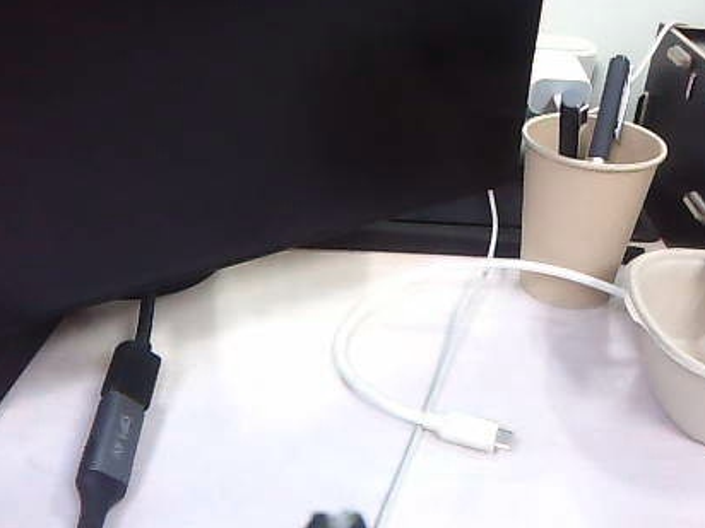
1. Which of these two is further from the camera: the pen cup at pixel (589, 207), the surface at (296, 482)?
the pen cup at pixel (589, 207)
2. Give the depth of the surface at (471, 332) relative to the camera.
around 40.5 cm
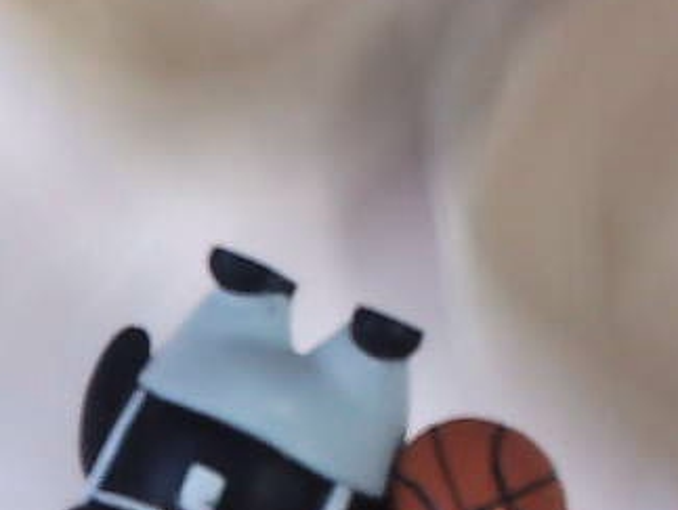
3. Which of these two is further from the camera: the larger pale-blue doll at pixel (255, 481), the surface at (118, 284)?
the surface at (118, 284)
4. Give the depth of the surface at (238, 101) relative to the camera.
around 23.4 cm
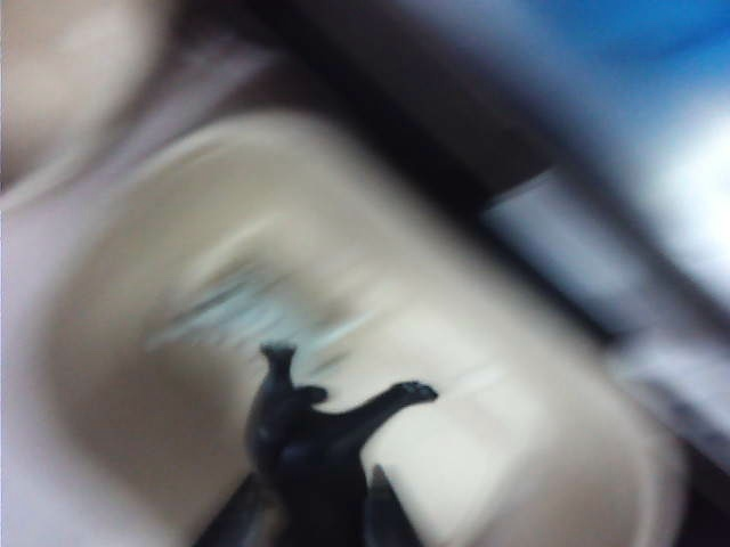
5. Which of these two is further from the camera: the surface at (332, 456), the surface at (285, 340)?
the surface at (285, 340)
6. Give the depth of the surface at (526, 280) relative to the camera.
around 16.6 cm
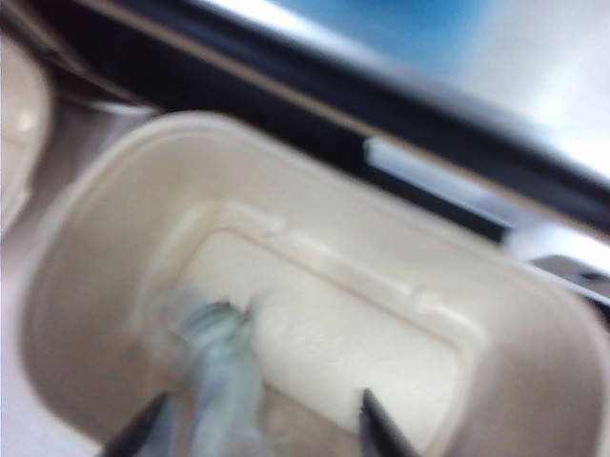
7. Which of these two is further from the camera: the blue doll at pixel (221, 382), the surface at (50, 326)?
the blue doll at pixel (221, 382)
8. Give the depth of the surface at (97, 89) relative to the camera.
around 18.5 cm
